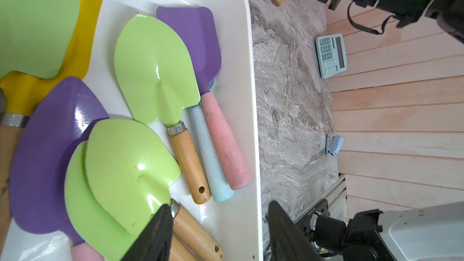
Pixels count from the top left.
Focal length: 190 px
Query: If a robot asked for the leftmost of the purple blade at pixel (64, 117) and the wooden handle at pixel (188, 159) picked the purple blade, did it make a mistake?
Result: no
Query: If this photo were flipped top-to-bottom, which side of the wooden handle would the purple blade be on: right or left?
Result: left
